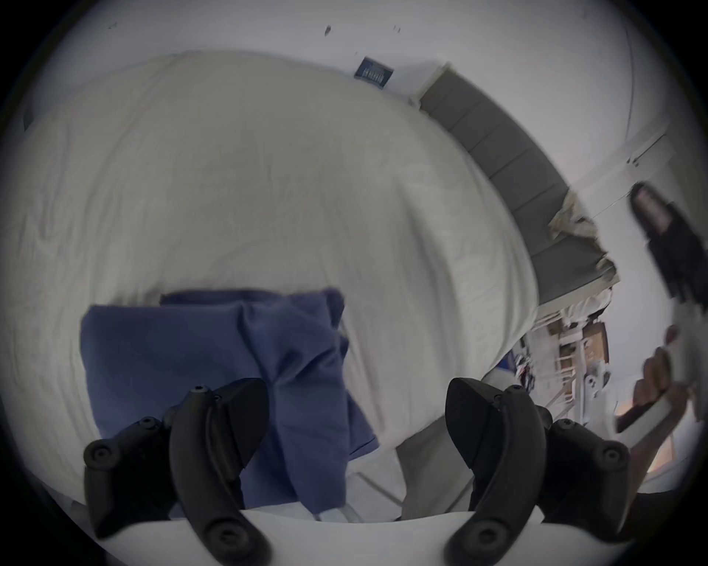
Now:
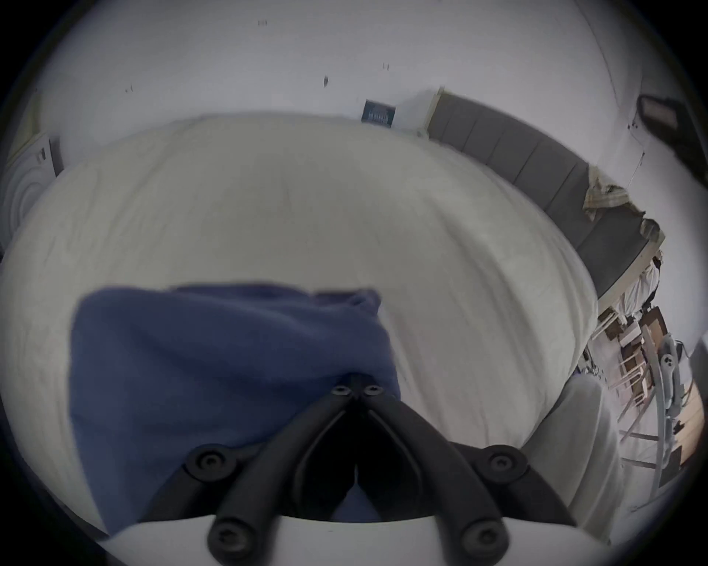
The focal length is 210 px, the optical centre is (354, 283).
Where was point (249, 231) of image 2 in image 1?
[228, 216]
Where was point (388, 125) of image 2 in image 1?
[381, 86]
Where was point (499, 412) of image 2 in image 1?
[422, 391]
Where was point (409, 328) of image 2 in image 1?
[362, 319]
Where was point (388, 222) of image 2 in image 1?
[358, 213]
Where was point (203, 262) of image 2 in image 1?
[187, 250]
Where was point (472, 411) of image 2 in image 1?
[401, 387]
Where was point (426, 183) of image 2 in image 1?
[403, 168]
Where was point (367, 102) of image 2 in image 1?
[366, 59]
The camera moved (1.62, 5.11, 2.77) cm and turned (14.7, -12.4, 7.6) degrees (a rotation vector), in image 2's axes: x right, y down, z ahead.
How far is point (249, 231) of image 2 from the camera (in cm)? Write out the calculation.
Match in image 1: (228, 216)
Lens distortion: too large to triangulate
Estimated depth ≈ 19.4 cm
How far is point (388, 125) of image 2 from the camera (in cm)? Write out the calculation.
Match in image 1: (381, 86)
Lens distortion: too large to triangulate
Estimated depth ≈ 93.5 cm
